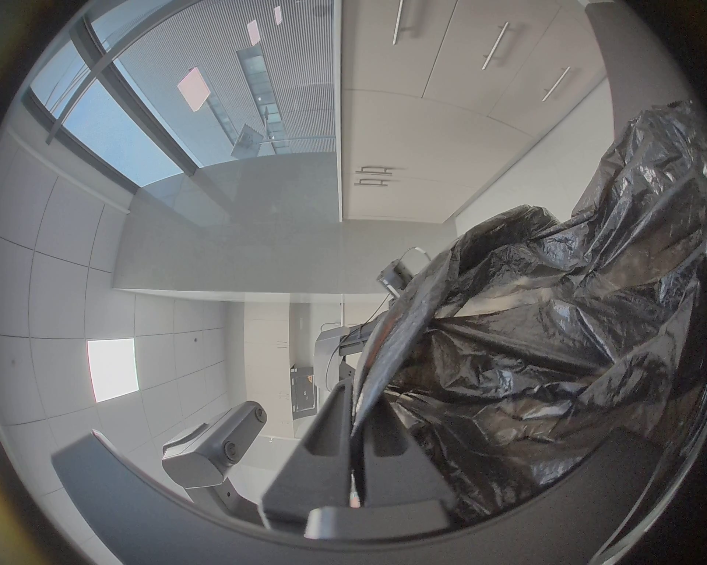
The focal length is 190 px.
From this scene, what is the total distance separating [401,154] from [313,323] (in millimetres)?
2565

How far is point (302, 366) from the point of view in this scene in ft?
8.849

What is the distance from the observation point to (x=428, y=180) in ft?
2.479

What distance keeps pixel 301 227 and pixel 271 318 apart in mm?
1930

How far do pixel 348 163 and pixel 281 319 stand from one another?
2409 millimetres

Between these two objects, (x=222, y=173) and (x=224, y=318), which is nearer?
(x=222, y=173)

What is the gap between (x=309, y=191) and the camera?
45.45 inches

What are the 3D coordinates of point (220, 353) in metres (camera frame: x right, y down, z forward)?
(-2.144, 1.137, 2.579)

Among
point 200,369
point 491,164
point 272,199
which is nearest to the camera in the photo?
point 491,164

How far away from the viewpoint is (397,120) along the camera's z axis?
1.542 feet

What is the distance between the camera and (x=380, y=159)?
64.9 cm

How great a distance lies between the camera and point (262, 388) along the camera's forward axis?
244.9 centimetres

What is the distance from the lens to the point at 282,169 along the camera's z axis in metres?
1.166

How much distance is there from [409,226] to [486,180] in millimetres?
540

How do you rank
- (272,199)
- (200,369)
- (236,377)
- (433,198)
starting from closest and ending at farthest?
(433,198) < (272,199) < (200,369) < (236,377)

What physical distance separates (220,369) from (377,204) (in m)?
3.274

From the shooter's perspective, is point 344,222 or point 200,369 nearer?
point 344,222

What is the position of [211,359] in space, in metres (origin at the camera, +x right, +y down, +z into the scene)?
(-2.136, 1.142, 2.330)

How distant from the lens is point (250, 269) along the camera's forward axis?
3.484 ft

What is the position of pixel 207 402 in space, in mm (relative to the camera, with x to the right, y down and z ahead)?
(-2093, 1709, 2017)

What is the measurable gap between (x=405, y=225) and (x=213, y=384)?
3273 mm

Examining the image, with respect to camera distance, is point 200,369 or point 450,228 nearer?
point 450,228

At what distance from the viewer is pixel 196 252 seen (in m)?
1.050
